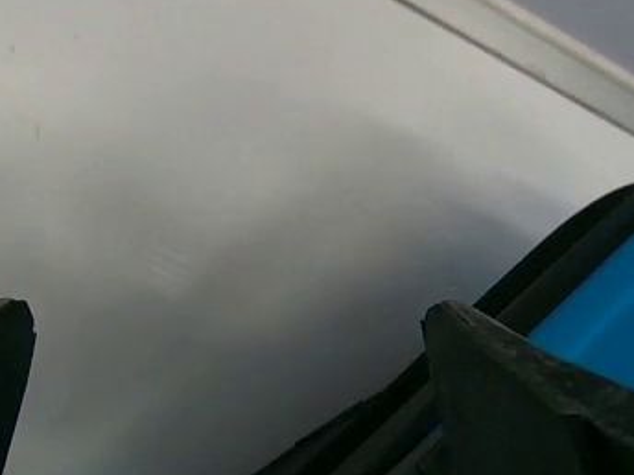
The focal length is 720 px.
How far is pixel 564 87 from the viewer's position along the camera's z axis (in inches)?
16.89

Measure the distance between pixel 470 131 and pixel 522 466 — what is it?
1.043 ft

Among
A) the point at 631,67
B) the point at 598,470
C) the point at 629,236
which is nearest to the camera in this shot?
the point at 598,470

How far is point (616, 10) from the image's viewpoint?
0.382 metres

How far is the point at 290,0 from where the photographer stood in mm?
349

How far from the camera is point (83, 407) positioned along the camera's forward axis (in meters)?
0.311

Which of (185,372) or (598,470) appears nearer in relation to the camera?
(598,470)

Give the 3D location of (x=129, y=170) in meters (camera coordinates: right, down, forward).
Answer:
(-0.084, -0.030, 0.317)

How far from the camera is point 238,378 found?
0.343 meters

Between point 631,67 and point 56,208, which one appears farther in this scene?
point 631,67

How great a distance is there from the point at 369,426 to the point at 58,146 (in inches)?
7.03

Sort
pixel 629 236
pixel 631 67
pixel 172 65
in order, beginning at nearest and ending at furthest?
pixel 629 236, pixel 172 65, pixel 631 67

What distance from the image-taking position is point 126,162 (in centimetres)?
31.6

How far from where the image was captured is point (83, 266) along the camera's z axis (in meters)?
0.309

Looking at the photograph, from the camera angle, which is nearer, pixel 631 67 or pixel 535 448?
pixel 535 448

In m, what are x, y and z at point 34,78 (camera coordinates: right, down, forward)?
(-0.121, -0.068, 0.297)

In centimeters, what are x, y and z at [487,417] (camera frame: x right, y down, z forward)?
(2.6, 2.7, 11.2)

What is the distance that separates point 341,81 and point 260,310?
0.396 ft

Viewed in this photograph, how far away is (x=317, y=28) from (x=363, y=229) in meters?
0.103

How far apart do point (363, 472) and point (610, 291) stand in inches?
3.72

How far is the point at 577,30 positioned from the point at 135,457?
1.071 ft

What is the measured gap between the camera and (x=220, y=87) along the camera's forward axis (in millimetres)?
334

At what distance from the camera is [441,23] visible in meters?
0.392
